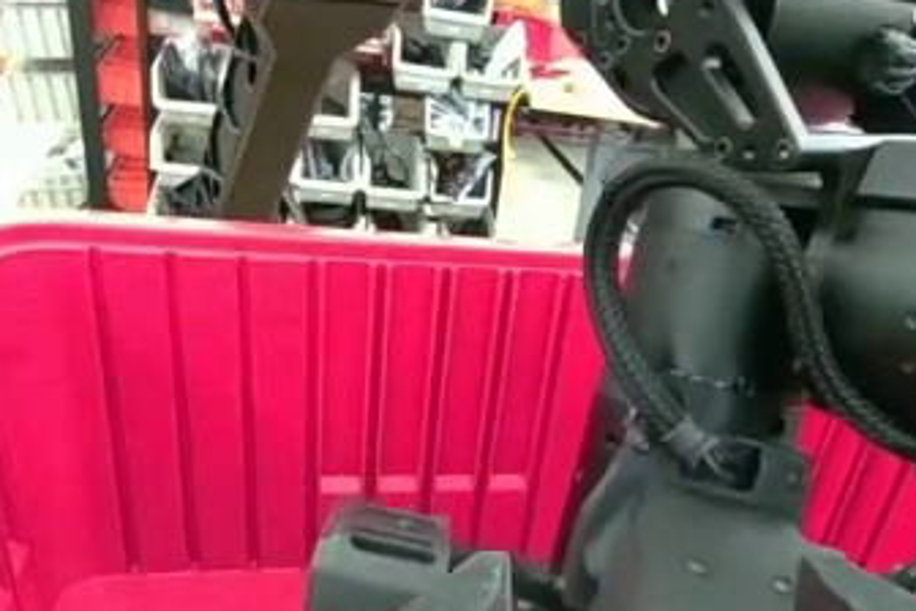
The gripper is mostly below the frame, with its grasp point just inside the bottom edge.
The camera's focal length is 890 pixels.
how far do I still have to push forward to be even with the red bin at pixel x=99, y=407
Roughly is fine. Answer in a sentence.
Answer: Ignoring sideways offset, the red bin at pixel x=99, y=407 is ahead of the fingertips along the tool axis by 306 mm.
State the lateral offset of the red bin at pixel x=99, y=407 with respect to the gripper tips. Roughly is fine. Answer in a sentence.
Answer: The side-to-side move that centers the gripper on the red bin at pixel x=99, y=407 is 236 mm to the left.
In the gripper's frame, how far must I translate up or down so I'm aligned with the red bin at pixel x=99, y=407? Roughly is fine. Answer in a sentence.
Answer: The TCP, moving up or down in the gripper's frame to center on the red bin at pixel x=99, y=407, needs to go 80 mm down.
